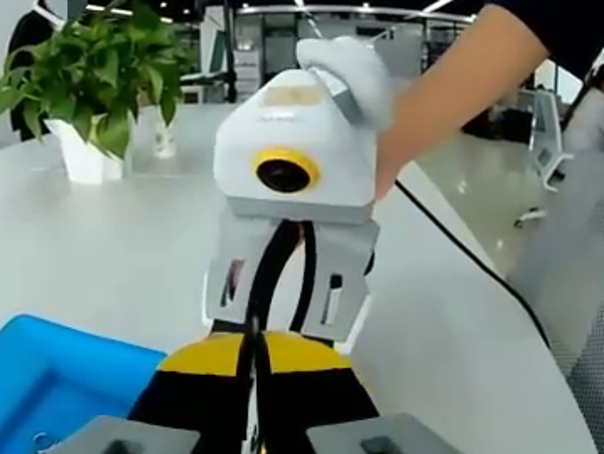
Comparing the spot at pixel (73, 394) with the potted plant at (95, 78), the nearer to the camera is the spot at pixel (73, 394).
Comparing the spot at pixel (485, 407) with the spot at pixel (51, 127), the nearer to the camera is the spot at pixel (485, 407).
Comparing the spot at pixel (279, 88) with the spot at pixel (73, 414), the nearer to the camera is the spot at pixel (279, 88).
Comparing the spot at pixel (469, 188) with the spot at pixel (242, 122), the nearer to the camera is the spot at pixel (242, 122).
